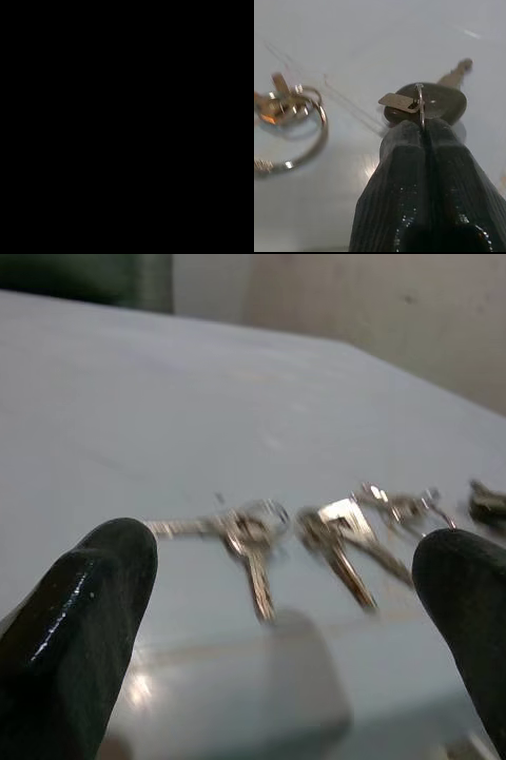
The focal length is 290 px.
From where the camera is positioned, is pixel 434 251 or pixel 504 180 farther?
pixel 504 180

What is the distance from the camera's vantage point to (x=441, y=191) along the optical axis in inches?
2.53

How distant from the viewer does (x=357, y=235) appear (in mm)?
62

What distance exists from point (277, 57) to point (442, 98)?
4.00 inches

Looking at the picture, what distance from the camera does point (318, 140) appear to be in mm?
133

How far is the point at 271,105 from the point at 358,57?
0.194 feet

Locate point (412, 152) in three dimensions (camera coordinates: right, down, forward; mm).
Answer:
(8, 6, 73)

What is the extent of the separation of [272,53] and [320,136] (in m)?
0.073

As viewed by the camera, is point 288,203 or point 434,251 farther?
point 288,203

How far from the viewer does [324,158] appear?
12.7cm

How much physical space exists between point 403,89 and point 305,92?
2.03 inches

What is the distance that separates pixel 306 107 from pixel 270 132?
2.0 cm

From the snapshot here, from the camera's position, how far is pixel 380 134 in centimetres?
13.4

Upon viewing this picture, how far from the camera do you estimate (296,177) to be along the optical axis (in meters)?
0.121

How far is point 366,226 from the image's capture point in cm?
6.1

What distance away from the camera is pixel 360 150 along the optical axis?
12.9cm

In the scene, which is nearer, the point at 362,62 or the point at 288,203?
the point at 288,203

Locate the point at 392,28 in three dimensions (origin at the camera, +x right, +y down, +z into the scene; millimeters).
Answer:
(9, -67, 197)

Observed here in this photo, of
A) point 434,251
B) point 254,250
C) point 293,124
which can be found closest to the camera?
point 434,251

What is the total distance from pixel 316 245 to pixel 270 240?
0.017m

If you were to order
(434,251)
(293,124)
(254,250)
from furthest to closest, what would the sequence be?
(293,124), (254,250), (434,251)

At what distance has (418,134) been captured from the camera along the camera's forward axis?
0.089 meters

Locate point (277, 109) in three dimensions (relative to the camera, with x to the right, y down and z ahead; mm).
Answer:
(-47, -8, 138)
